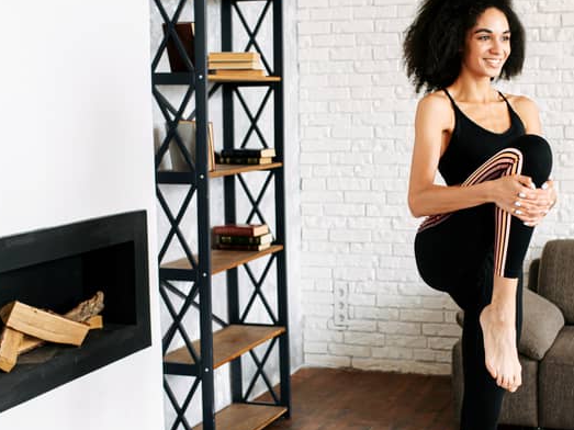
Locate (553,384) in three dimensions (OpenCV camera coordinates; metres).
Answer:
(1.09, 0.69, 4.11)

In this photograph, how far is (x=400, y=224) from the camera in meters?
5.31

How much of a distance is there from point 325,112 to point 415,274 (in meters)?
0.98

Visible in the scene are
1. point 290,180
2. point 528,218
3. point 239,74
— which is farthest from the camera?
point 290,180

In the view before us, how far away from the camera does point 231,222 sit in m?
4.69

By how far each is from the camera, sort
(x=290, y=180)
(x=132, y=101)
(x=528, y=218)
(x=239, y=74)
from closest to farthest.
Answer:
(x=528, y=218)
(x=132, y=101)
(x=239, y=74)
(x=290, y=180)

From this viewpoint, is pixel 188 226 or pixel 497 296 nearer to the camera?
pixel 497 296

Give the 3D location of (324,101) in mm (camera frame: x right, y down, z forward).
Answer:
(198, -597, 5419)

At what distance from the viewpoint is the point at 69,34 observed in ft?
10.2

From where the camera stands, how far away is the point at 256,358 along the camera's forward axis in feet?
15.2

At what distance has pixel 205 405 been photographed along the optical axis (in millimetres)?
3832

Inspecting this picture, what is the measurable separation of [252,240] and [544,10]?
190cm

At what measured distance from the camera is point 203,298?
3.77 meters

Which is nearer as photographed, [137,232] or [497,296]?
[497,296]

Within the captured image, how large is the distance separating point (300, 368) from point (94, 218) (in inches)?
98.0

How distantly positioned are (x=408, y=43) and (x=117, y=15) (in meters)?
1.04

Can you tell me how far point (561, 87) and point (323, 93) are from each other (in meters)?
1.24

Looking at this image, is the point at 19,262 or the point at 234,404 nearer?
the point at 19,262

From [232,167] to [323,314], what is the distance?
5.47ft

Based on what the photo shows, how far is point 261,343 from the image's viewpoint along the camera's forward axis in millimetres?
4640

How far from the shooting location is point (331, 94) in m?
5.39

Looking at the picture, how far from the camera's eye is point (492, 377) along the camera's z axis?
273cm

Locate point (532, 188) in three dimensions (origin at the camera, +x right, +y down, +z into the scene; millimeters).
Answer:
(599, -66, 2467)
